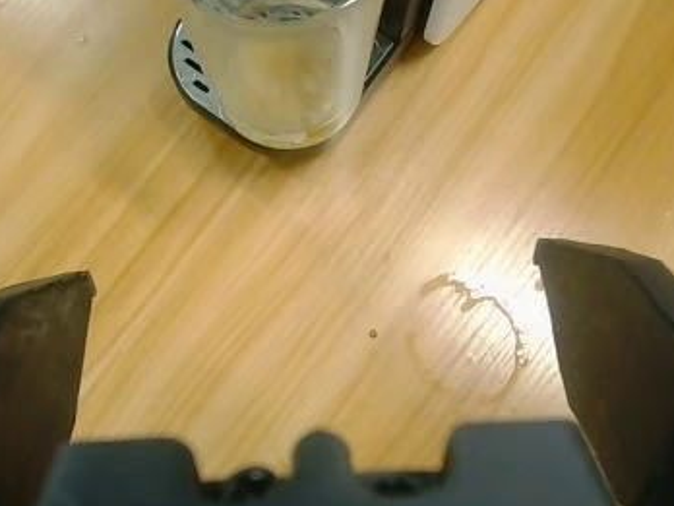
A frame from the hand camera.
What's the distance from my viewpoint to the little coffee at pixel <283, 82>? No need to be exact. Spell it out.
two hundred three millimetres
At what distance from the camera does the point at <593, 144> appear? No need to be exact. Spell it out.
two hundred eighty-one millimetres
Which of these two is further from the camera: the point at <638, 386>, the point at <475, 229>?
the point at <475, 229>
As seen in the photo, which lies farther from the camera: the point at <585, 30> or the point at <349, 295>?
the point at <585, 30>
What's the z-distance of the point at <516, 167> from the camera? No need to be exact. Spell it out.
two hundred seventy-seven millimetres
